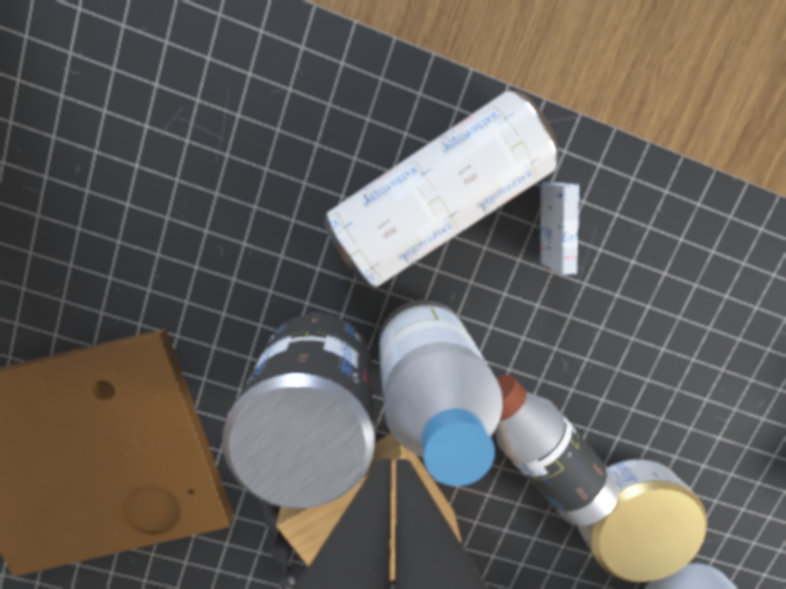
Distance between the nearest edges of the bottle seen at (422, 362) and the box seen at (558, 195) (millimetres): 67
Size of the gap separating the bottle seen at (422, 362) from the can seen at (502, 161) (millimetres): 27
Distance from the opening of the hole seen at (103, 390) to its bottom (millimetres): 7
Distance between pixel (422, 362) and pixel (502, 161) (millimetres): 117
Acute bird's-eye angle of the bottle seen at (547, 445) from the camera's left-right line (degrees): 50
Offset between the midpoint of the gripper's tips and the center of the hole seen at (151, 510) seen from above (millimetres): 230
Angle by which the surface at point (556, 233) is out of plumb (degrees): 1
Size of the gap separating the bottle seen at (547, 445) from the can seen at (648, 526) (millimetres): 7
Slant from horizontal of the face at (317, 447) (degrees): 0
